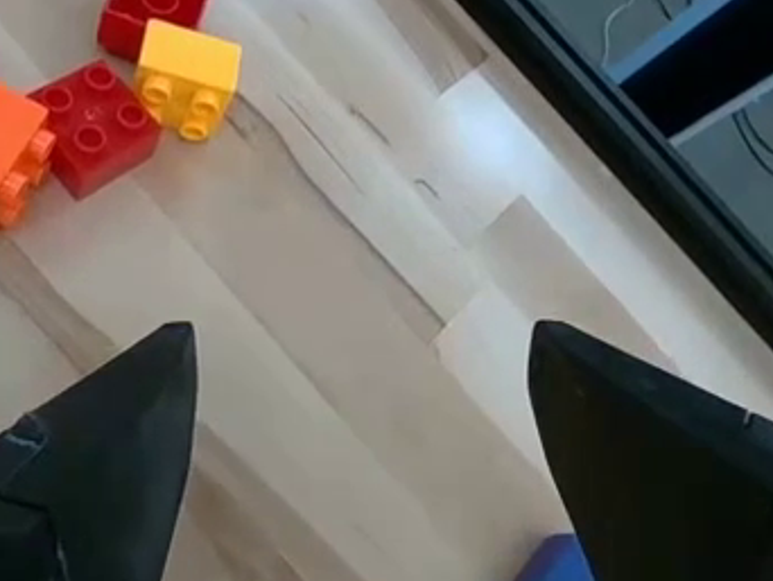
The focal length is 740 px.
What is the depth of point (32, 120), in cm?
21.0
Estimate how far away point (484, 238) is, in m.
0.30
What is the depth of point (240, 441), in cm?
22.8
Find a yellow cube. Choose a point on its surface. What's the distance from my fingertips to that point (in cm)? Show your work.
Where the fingertips would meet: pixel (383, 359), depth ≈ 10.9 cm
Yellow cube: pixel (186, 80), depth ≈ 23.6 cm
Ahead = object depth - fingertip depth = 23.6 - 10.9 = 12.7 cm
Right of the fingertips ≈ -5.1 cm
Down from the fingertips ≈ -6.8 cm
Total distance = √(ahead² + right² + down²) = √(12.7² + (-5.1)² + (-6.8)²) = 15.3 cm
